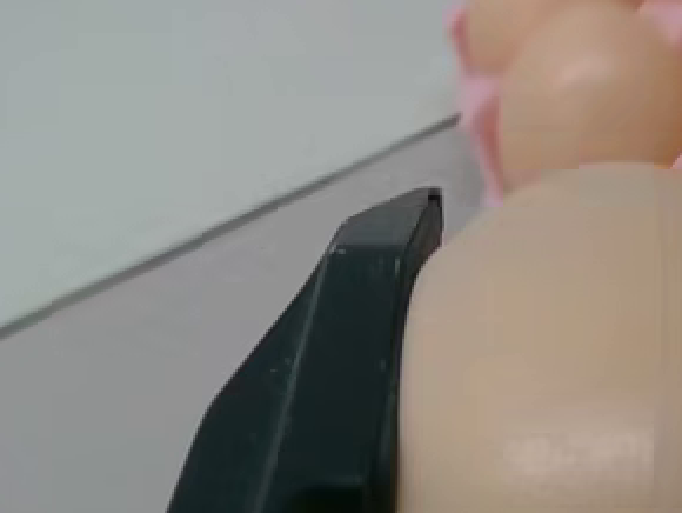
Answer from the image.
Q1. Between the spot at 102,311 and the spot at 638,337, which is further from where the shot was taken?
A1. The spot at 102,311

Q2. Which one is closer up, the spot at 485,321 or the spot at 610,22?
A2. The spot at 485,321

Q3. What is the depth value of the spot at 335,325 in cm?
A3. 7.2 cm

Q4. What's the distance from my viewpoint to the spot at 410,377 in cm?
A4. 6.8 cm

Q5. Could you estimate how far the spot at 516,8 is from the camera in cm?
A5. 18.6 cm

